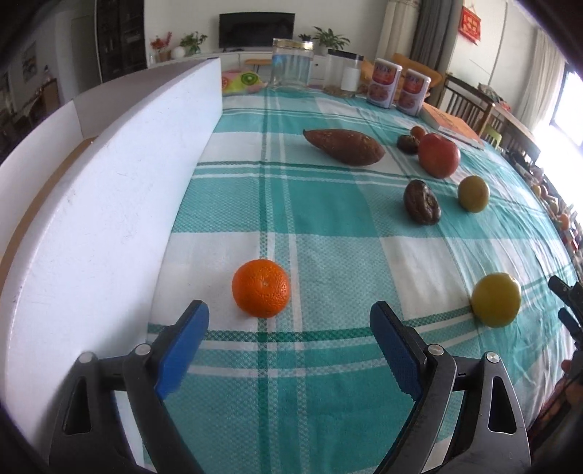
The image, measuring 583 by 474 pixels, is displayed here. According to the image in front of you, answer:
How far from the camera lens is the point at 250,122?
29.6cm

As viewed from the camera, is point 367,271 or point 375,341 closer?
point 375,341

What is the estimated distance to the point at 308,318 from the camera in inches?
5.37

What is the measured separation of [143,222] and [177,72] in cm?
26.8

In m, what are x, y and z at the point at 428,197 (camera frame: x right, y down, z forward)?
(0.138, -0.044, 0.188)

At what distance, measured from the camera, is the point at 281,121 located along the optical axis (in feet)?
1.005

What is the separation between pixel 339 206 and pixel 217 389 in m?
0.174

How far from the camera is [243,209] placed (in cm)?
18.6

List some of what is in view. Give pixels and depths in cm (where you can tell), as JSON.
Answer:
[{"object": "dark wrinkled fruit", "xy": [421, 206], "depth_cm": 18.3}, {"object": "sweet potato", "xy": [344, 147], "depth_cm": 22.8}, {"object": "red apple", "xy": [438, 155], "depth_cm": 23.3}, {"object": "mandarin", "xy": [261, 288], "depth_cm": 12.0}, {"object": "yellow-green fruit", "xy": [496, 299]}, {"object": "checked tablecloth", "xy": [327, 248], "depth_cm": 17.1}]

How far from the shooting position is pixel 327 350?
0.124 m

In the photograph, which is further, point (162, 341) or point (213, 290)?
point (213, 290)

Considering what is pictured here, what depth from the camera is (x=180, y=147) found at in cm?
16.9

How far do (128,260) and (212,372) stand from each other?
8.0 centimetres

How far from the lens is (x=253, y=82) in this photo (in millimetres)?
367

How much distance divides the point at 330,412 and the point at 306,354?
4.0cm

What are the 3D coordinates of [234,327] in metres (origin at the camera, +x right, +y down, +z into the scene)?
(-0.033, 0.052, 0.128)

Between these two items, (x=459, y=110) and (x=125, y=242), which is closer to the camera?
(x=125, y=242)

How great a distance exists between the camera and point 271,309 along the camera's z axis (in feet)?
0.400
